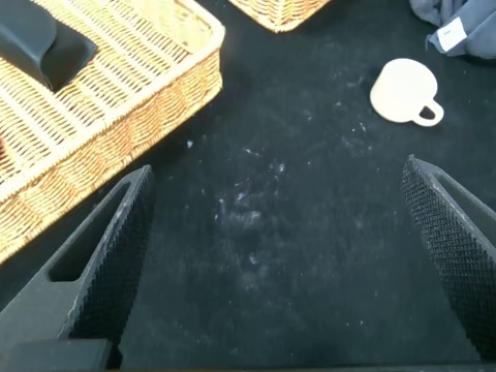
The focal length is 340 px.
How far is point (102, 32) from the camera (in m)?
0.364
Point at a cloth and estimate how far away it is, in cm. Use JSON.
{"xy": [493, 19], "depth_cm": 36.6}
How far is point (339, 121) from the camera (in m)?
0.347
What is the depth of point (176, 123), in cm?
32.4
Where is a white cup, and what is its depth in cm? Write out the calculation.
Location: (404, 91)
Edge pixels: (404, 122), (413, 60)
Apparent size = √((413 − 404)² + (122 − 60)²) = 63 px
Actual size ≈ 6.4 cm
Depth = focal length × actual size / apparent size = 340 × 6.4 / 63 = 34.5 cm
